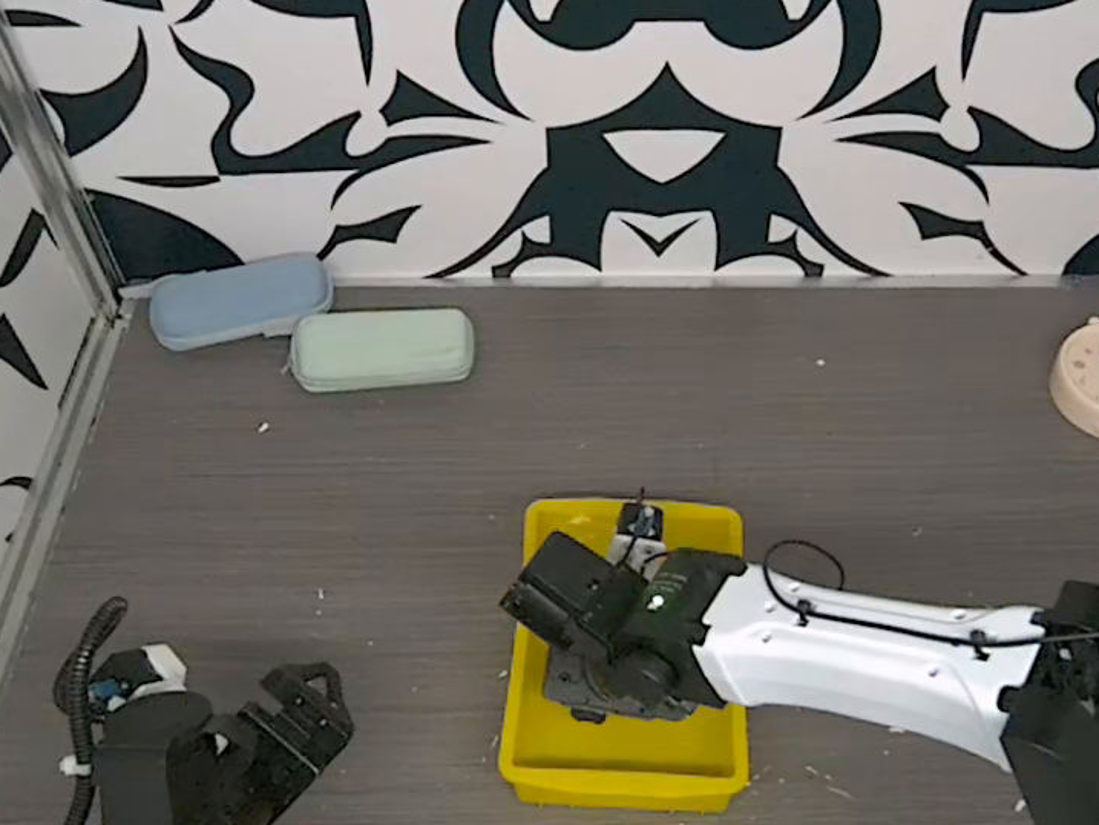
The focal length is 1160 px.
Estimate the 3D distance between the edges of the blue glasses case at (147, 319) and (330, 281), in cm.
18.4
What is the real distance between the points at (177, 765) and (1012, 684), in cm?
42.7
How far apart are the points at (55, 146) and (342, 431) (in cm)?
39.4
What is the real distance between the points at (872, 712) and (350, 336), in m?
0.723
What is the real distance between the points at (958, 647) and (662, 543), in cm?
32.4
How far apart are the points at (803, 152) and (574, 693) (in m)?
0.616
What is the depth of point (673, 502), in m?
0.977
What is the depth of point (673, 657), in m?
0.636
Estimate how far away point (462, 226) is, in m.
1.225
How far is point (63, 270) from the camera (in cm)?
122.2
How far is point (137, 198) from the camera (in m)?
1.190
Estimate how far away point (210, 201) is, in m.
1.191
